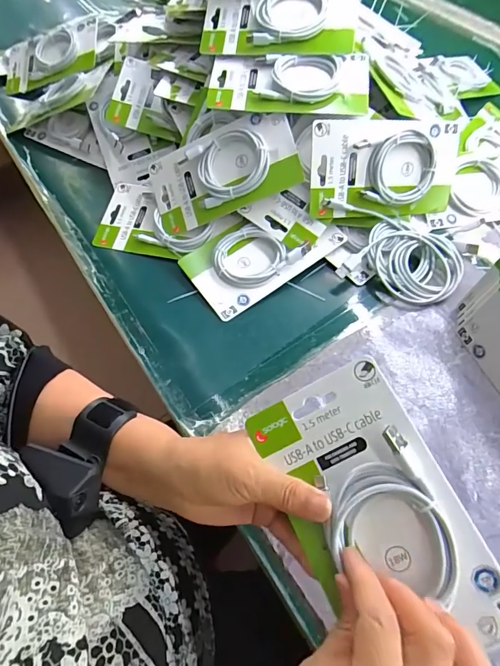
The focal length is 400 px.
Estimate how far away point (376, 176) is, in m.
0.448
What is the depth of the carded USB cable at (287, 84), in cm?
46.0
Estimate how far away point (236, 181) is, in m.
0.460
